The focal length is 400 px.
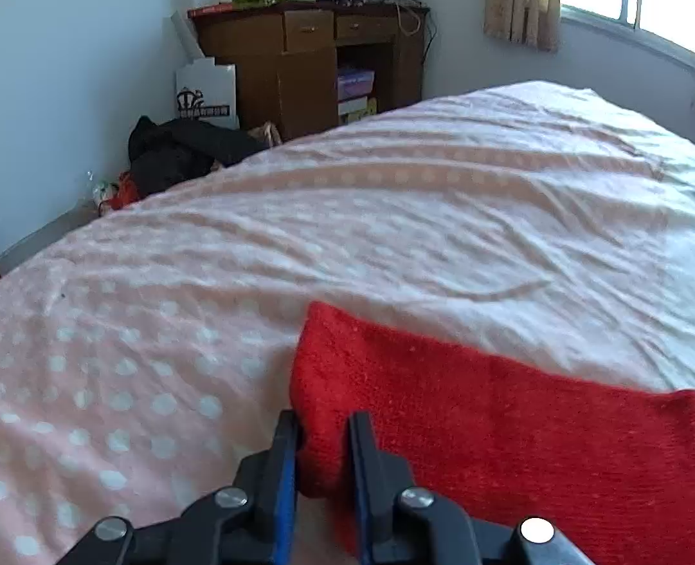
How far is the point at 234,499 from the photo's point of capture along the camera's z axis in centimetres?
6.9

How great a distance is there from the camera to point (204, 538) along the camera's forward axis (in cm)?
5.6

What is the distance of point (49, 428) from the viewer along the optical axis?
0.119 meters

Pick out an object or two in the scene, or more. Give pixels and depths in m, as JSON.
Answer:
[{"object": "red sleeve cuff", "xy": [319, 399], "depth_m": 0.127}]

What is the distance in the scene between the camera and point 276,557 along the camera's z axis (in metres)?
0.058

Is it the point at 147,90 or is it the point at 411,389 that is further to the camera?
the point at 147,90

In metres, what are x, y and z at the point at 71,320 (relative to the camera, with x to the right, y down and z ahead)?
(-0.144, 0.017, 0.169)

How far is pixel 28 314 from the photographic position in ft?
0.566

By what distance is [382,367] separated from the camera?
0.148m

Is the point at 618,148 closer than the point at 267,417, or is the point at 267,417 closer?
the point at 267,417

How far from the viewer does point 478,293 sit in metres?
0.199

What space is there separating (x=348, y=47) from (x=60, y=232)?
1631mm

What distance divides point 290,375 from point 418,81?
2.294 m

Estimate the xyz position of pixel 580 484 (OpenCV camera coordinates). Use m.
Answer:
(0.089, 0.072, 0.113)

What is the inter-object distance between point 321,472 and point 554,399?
10.5cm

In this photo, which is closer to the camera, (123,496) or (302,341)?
(123,496)

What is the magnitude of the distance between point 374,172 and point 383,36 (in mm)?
1802

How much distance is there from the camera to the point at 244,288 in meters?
0.187
